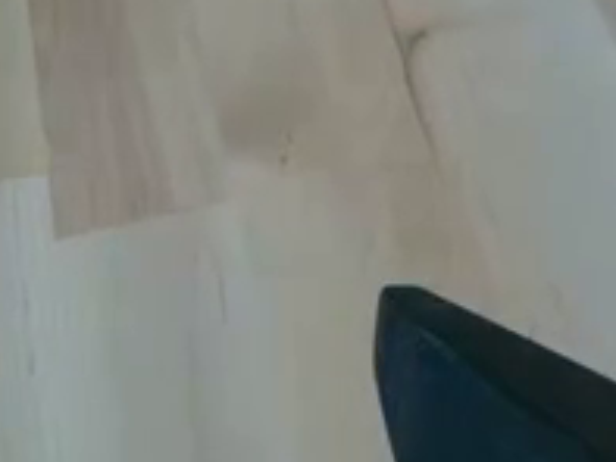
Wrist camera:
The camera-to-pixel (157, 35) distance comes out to 10 in.
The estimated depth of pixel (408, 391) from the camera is 4 in.
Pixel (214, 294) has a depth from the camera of 9 in.
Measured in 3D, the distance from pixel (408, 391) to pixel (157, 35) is 7 in.
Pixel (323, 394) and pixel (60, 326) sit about 2 in from each other.
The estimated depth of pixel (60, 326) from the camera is 9 in.
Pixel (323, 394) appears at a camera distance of 8 in.
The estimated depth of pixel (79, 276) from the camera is 9 in.
